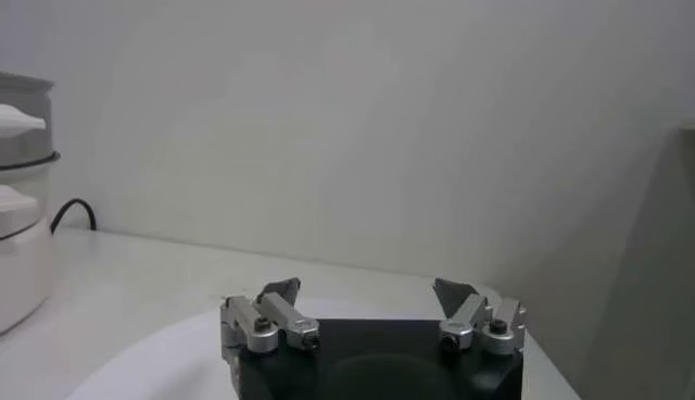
Between the flat white plate seen at [152, 364] and the surface at [578, 252], the one closer to the camera is the flat white plate seen at [152, 364].
The camera depth at the surface at [59, 229] is 56.1 cm.
The depth of the surface at [114, 242] is 53.9 cm.
Seen from the camera, the surface at [99, 346] lies at a depth of 31.5 cm.
Of the two, the surface at [354, 74] and the surface at [263, 362], the farther is the surface at [354, 74].
The estimated depth of the surface at [519, 57] from the camera is 49.6 cm.
